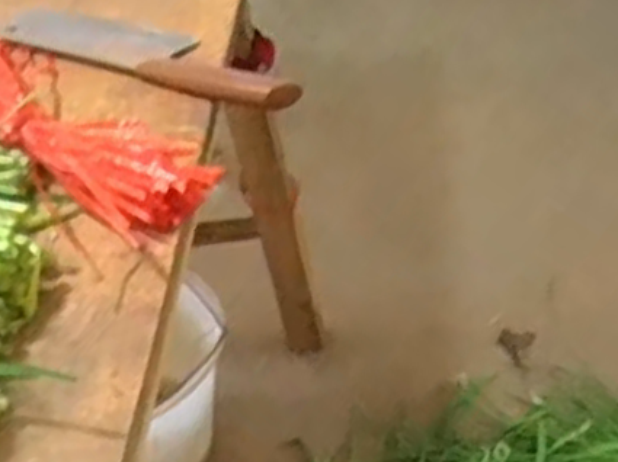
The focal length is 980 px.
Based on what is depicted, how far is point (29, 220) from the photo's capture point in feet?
2.073

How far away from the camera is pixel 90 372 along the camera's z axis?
1.732 ft

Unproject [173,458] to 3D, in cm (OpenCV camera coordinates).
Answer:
(-15.0, 25.6, 110.2)

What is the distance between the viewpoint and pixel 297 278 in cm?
127.8

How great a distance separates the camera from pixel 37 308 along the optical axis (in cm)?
57.4

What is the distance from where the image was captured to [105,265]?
1.972 feet

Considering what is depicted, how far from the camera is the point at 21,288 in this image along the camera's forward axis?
1.850 feet

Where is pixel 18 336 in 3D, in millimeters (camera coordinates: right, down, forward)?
(-160, 59, 558)

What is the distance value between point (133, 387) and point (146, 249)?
113mm

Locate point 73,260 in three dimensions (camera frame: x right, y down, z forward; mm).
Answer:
(-141, 19, 608)

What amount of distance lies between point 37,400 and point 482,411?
0.869 metres

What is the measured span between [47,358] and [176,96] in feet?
0.860

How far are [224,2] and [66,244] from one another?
13.00 inches

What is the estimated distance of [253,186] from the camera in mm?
1188

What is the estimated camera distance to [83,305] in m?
0.578

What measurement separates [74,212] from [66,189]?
16 mm

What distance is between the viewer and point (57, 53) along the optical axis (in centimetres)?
80.7
